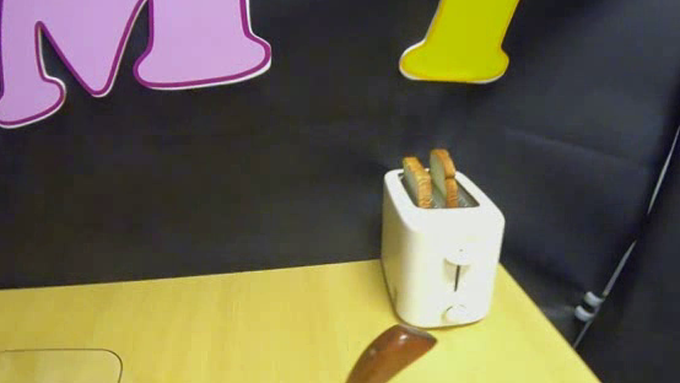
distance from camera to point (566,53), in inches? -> approx. 18.2 inches
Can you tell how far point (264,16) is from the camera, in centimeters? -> approx. 39.4 centimeters
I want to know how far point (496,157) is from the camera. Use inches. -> approx. 22.1 inches
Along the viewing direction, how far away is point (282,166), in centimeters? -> approx. 52.5 centimeters
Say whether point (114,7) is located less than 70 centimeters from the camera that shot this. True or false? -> true
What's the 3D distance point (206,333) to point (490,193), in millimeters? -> approx. 481 millimeters
